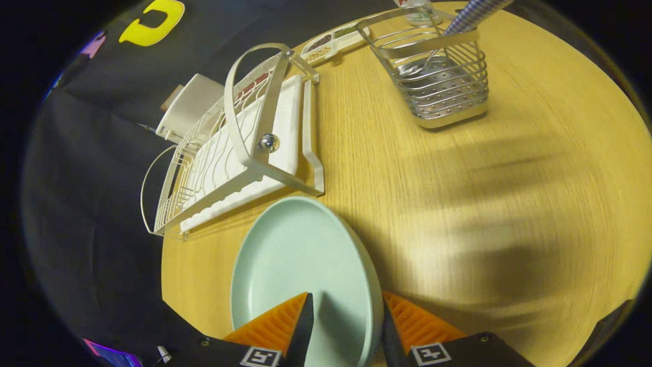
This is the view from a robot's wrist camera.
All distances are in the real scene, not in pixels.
Euclidean the spot at [454, 127]–the spot at [315, 173]: 14.9 cm
Euclidean the spot at [437, 123]–the spot at [366, 130]: 8.0 cm
Euclidean the spot at [336, 141]–the spot at [332, 342]: 22.4 cm
range offset the spot at [437, 123] behind the spot at [332, 342]: 3.9 cm
the spot at [323, 158] camera depth: 24.5 cm
the spot at [315, 173] distance from viewpoint: 23.7 cm
